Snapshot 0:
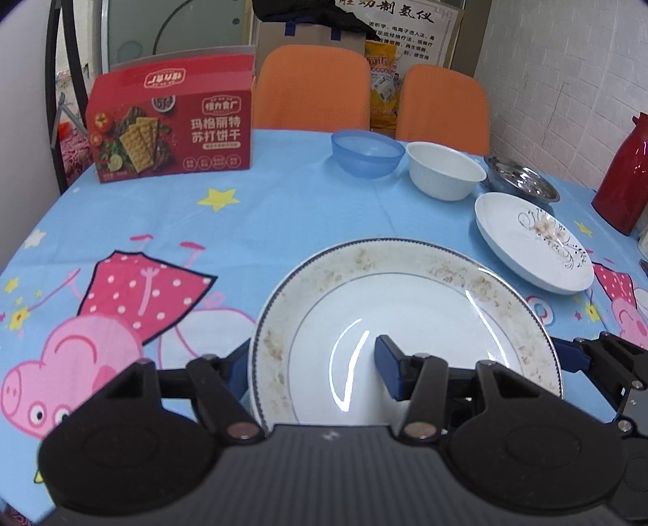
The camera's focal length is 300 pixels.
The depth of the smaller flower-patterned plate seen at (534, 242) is 33.3 centimeters.
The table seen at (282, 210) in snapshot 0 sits 30.6 centimeters from the camera.
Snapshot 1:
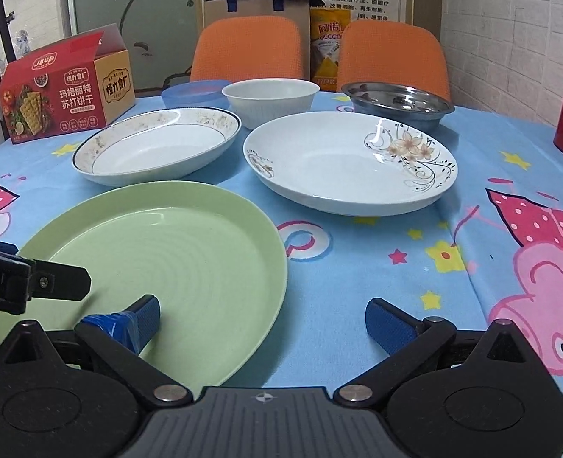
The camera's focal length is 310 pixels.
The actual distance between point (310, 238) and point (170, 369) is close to 11.7 centimeters.
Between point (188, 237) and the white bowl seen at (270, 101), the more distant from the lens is the white bowl seen at (270, 101).
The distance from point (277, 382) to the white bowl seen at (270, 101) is 26.5 centimeters.
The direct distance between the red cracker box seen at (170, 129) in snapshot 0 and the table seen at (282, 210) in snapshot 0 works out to 18.3 centimeters.
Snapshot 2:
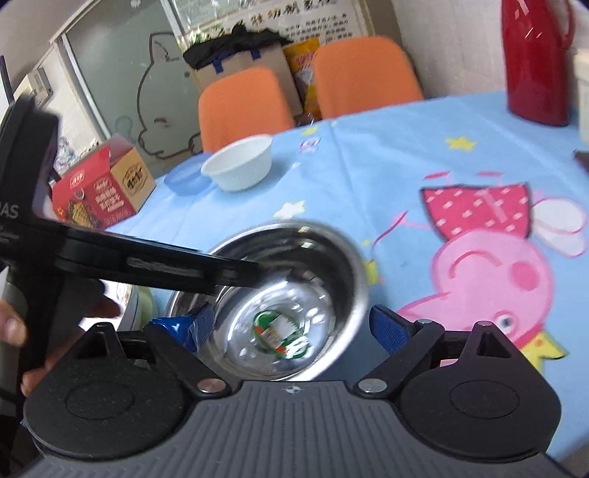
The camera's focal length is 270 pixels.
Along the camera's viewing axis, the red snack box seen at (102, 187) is 43.7 centimeters out.
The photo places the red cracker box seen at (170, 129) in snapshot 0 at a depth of 29.9 centimeters.
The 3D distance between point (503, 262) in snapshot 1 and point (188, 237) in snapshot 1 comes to 21.4 centimeters.
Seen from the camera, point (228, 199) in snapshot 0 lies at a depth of 31.1 centimeters.
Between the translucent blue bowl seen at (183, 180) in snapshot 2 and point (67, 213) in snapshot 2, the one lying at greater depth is point (67, 213) in snapshot 2.
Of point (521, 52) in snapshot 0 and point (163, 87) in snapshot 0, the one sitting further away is point (521, 52) in snapshot 0.
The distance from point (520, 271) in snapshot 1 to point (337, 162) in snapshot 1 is 18.4 centimeters.
